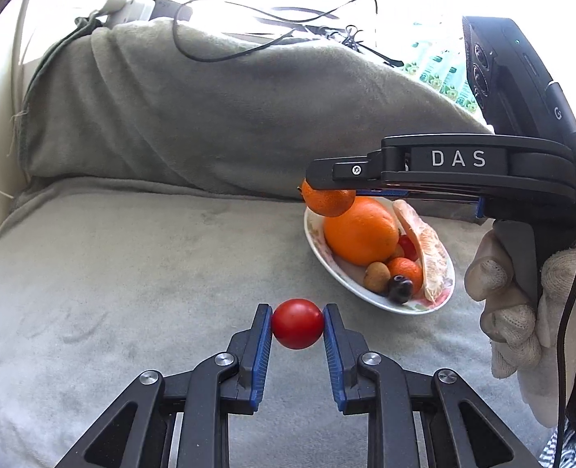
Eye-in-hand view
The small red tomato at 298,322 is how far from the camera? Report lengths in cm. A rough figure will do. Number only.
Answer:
11
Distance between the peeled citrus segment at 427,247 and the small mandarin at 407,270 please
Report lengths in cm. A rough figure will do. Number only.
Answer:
4
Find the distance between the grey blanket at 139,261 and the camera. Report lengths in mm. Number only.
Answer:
193
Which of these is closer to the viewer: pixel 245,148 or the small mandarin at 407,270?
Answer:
small mandarin at 407,270
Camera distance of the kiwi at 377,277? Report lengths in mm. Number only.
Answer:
205
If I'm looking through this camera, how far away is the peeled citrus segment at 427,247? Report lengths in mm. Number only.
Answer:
217
